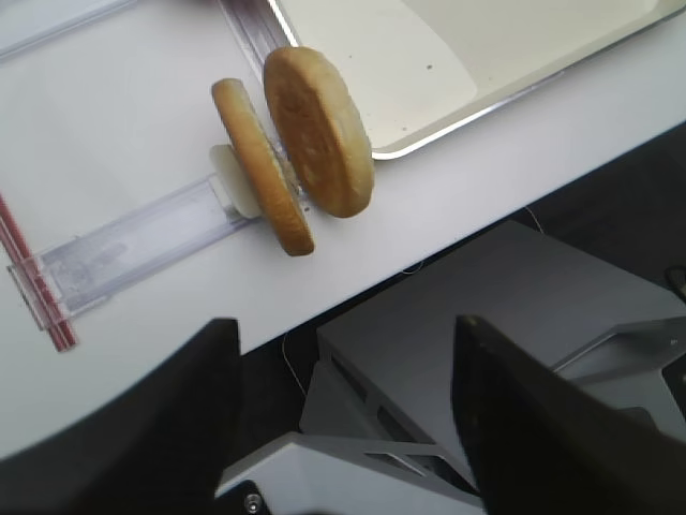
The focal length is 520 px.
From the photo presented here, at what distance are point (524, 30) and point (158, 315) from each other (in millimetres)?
282

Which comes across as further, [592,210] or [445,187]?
[592,210]

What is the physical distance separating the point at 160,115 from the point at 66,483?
27.1 centimetres

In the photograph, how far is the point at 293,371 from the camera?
3.280ft

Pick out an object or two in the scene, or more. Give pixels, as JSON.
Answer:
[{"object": "clear rail", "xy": [130, 252]}]

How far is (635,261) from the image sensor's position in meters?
1.145

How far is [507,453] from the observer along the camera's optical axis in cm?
8.7

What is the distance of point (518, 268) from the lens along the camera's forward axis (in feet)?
2.560

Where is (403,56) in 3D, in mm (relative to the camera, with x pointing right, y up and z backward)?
(36, 107, -321)

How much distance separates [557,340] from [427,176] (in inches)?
13.42

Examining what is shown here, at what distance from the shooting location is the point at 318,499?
281mm

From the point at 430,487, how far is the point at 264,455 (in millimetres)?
94

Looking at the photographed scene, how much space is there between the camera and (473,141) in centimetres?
32.7

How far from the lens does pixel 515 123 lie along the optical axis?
0.331 meters

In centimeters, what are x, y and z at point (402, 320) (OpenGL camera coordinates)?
(8.7, -13.2, -78.8)

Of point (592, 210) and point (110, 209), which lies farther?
point (592, 210)

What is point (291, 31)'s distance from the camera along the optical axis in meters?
0.306

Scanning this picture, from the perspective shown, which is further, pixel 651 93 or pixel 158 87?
pixel 651 93
